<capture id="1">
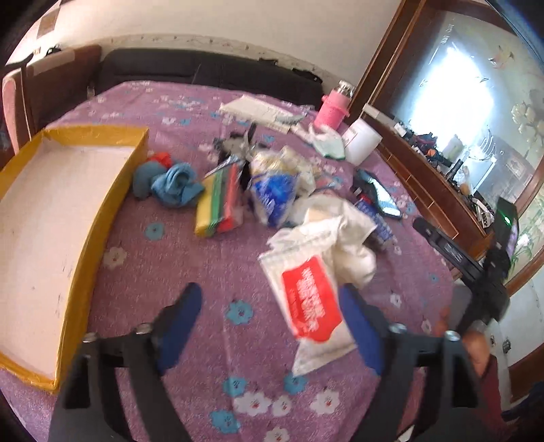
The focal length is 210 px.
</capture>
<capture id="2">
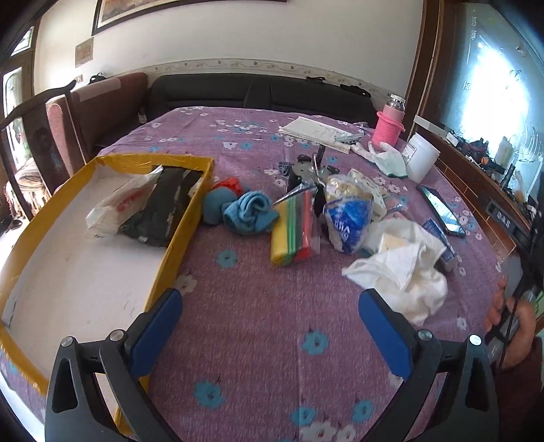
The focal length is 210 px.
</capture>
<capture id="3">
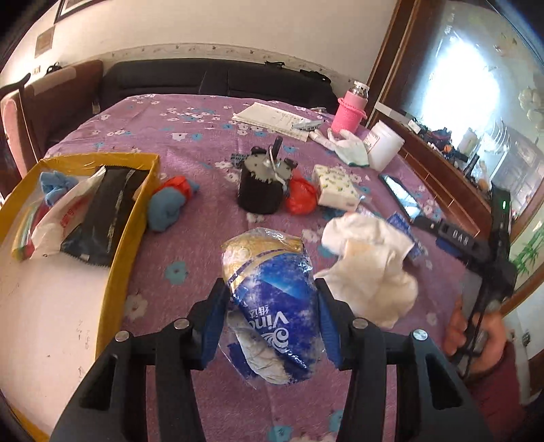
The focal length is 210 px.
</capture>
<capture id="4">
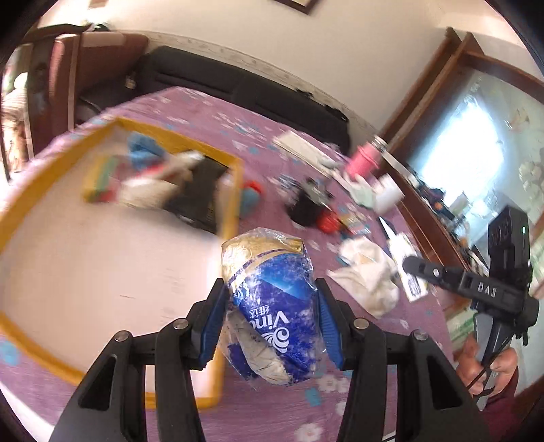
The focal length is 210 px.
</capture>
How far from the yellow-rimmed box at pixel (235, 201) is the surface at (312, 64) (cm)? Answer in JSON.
{"value_cm": 177.1}
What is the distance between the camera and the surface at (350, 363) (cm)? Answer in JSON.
{"value_cm": 6.3}
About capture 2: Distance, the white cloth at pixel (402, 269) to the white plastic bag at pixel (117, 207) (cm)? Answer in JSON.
{"value_cm": 29.5}
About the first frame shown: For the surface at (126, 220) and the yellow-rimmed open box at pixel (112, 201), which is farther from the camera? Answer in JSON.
{"value": "surface at (126, 220)"}
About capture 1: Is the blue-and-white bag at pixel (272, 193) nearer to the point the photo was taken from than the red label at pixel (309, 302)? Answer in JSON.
{"value": false}
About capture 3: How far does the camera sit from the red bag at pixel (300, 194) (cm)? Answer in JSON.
{"value_cm": 24.4}
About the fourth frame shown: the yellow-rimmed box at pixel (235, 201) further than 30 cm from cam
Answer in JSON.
{"value": false}
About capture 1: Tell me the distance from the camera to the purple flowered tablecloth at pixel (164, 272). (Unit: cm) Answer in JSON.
{"value_cm": 16.5}
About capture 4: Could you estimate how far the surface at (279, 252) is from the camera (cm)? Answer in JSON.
{"value_cm": 12.5}
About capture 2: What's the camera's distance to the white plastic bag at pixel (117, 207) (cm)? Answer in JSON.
{"value_cm": 17.7}
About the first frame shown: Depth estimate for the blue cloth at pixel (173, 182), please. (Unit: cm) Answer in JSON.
{"value_cm": 18.6}
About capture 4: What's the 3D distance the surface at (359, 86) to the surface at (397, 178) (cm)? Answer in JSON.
{"value_cm": 95.4}
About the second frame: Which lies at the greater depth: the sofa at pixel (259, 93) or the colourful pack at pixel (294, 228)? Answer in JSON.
{"value": "sofa"}
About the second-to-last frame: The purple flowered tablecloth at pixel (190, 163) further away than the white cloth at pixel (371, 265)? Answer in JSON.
{"value": true}
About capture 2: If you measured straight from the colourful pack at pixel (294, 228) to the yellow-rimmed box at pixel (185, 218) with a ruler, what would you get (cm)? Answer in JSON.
{"value_cm": 10.4}
